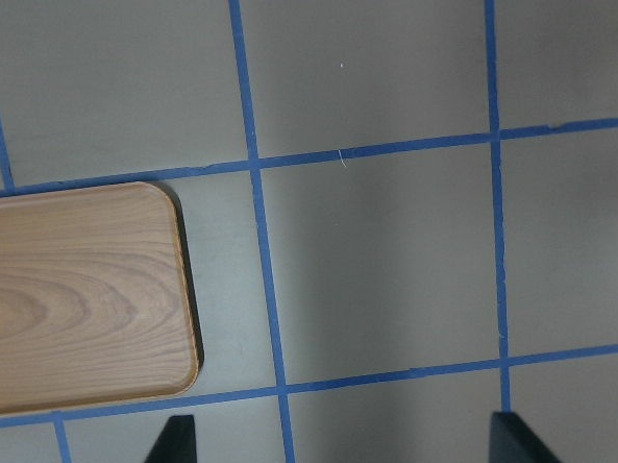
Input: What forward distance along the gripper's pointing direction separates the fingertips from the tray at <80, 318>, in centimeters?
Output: 33.4 cm
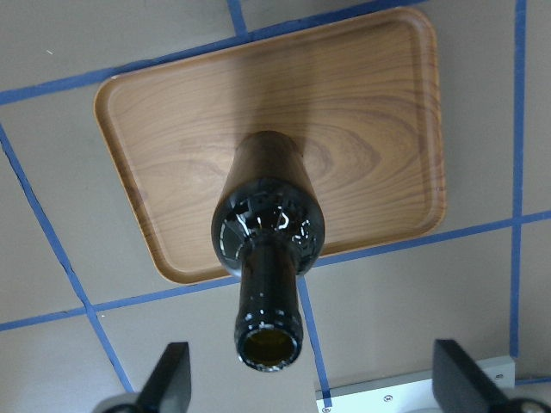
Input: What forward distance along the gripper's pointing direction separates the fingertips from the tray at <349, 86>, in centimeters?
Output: 22.0 cm
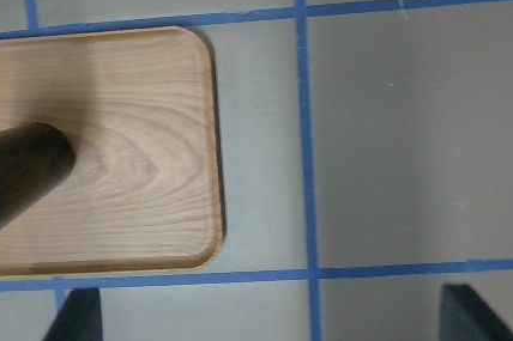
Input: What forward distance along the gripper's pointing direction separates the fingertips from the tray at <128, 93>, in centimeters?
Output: 34.8 cm
